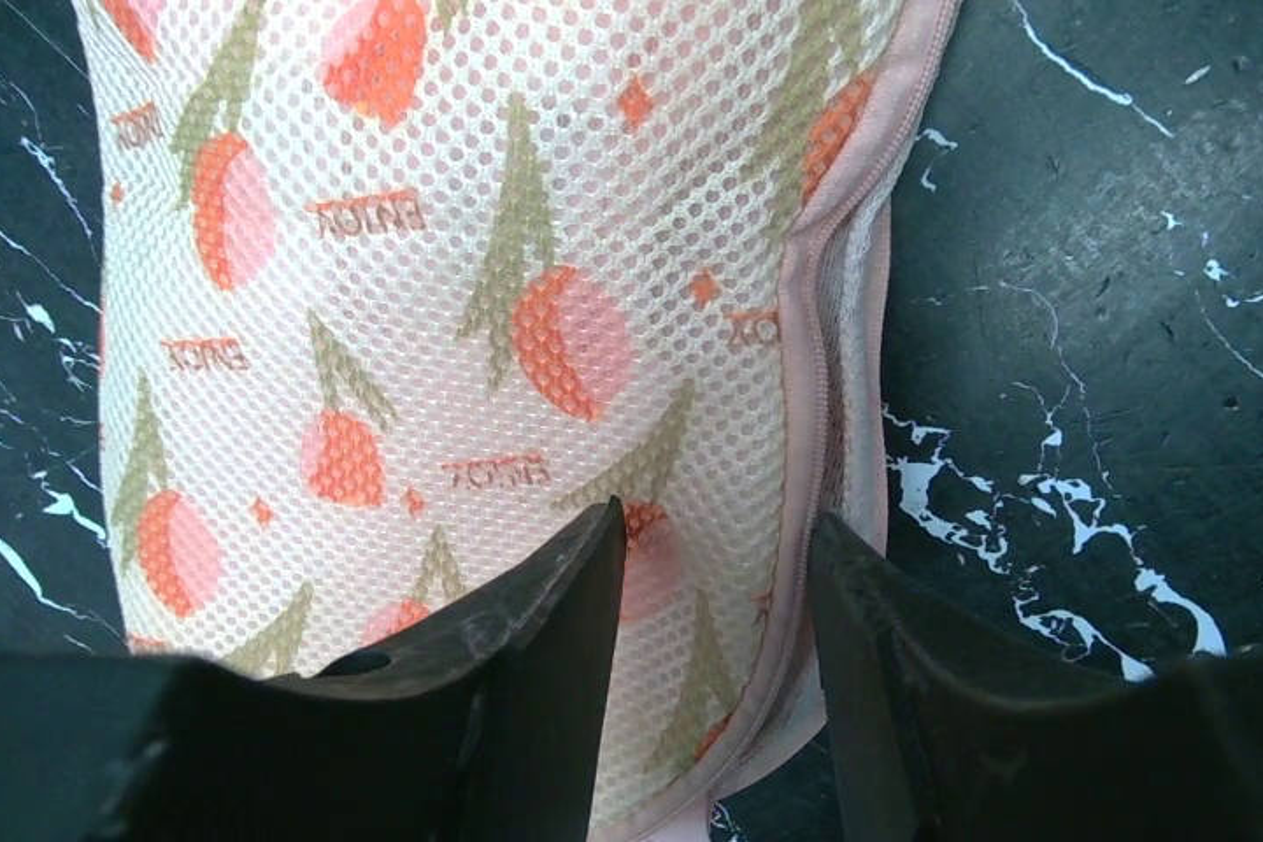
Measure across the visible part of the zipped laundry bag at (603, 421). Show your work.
Real size ≈ 17.2 cm
Edges: (99, 421), (881, 421)
Size in pixels = 881 − 99 = 782 px
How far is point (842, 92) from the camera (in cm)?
11.8
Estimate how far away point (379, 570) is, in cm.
16.1
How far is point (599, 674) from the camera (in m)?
0.122
